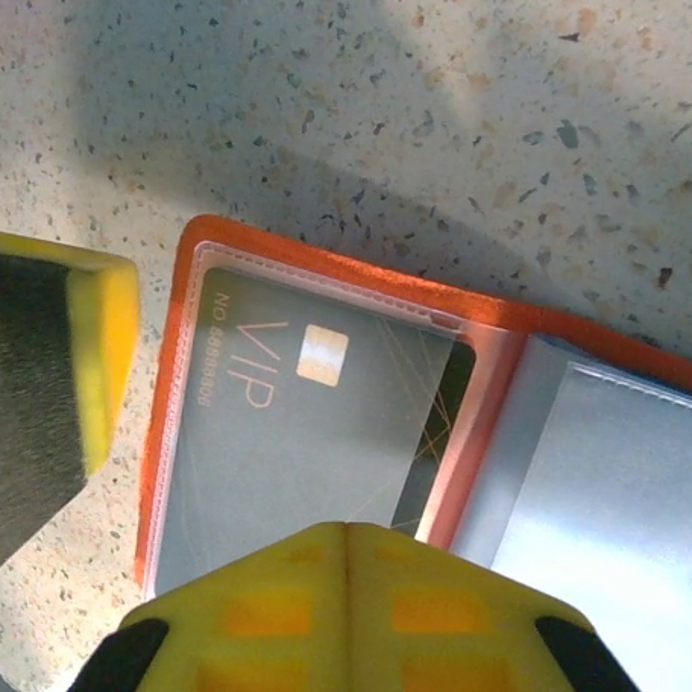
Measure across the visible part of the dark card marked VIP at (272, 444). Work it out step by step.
Real size: about 5.4 cm
Edge pixels: (180, 427), (434, 474)
Size in pixels = sqrt((434 - 180)^2 + (474 - 427)^2) = 258 px
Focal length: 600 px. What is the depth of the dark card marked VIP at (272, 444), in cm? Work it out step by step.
Depth = focal length * real size / size in pixels = 600 * 5.4 / 258 = 12.6 cm
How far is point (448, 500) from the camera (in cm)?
11.4
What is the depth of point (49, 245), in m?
0.09
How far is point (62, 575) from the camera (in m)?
0.21
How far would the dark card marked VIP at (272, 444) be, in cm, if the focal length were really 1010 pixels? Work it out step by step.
Depth = focal length * real size / size in pixels = 1010 * 5.4 / 258 = 21.1 cm
